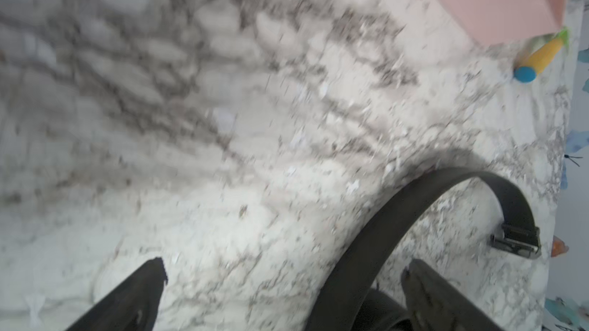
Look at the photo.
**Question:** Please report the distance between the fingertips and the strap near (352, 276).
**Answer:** 4.8 in away.

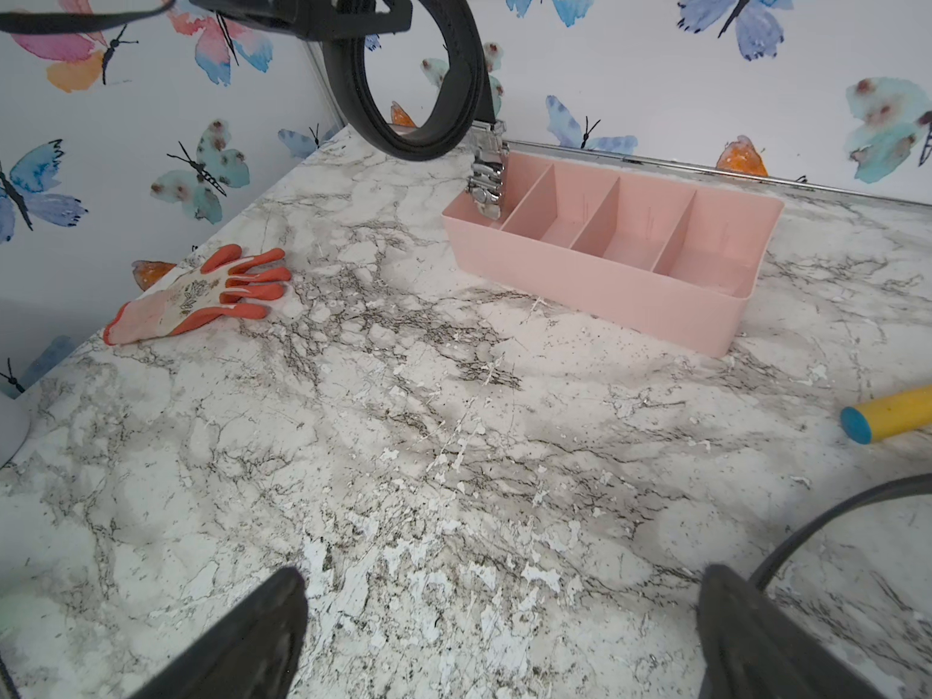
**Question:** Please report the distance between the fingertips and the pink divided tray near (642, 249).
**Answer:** 15.7 in away.

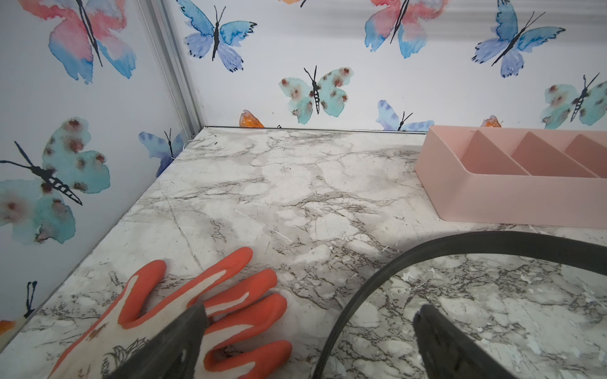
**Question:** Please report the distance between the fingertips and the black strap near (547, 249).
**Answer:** 11.4 in away.

